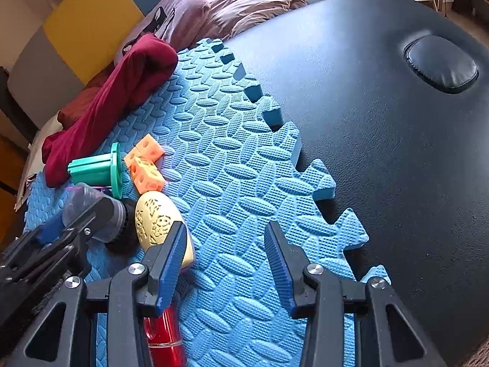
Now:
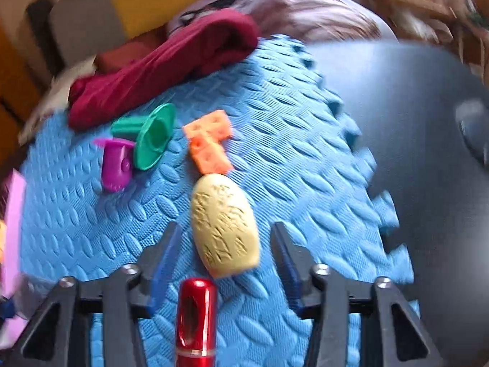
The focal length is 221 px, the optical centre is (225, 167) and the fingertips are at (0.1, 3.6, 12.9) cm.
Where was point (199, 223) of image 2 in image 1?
[140, 235]
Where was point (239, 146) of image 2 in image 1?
[172, 160]
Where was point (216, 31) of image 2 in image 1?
[135, 64]
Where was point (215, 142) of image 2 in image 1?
[147, 164]
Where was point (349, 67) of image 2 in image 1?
[269, 46]
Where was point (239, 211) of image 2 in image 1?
[167, 218]
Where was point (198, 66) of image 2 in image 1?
[129, 99]
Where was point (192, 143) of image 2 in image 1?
[131, 170]
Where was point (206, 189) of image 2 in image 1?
[141, 206]
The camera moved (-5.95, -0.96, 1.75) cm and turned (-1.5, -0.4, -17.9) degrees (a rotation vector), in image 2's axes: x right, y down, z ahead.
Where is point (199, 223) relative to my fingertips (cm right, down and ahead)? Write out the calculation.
Match in image 1: (140, 235)
Lens distortion: too large to triangulate
Depth ≈ 14.1 cm
Right of the camera = (x − centre x) × depth ÷ focal length = (199 − 225) × 14.1 ÷ 221 = -1.7 cm
Down from the camera = (y − centre y) × depth ÷ focal length = (223 − 167) × 14.1 ÷ 221 = 3.6 cm
Offset = (right, down, depth) − fingertips = (-1.7, 3.6, 14.1) − (0.1, 3.6, 12.9) = (-1.8, 0.0, 1.2) cm
Is that point where the fingertips would close? maybe
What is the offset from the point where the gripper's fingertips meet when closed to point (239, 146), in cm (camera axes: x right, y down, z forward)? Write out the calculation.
Match in image 1: (172, 160)
Lens distortion: small
With the camera's turn undone = (172, 160) rotated by (1.5, 0.4, 17.9) degrees = (179, 139)
Disparity in x = 179 − 239 = -60 px
Pixels from centre = 179 − 225 = -46 px
Depth = (focal length × move right − pixels from centre × move ahead) ÷ disparity = (221 × (-5.95) − (-46) × 1.75) ÷ (-60) = (-1314.95 − (-80.5)) ÷ (-60) = -1234.45 ÷ (-60) = 20.6 cm
Right of the camera = (x − centre x) × depth ÷ focal length = (239 − 225) × 20.6 ÷ 221 = 1.3 cm
Down from the camera = (y − centre y) × depth ÷ focal length = (146 − 167) × 20.6 ÷ 221 = -2.0 cm
Offset = (right, down, depth) − fingertips = (1.3, -2.0, 20.6) − (0.1, 3.6, 12.9) = (1.2, -5.6, 7.7) cm
Is that point where the fingertips would close? no
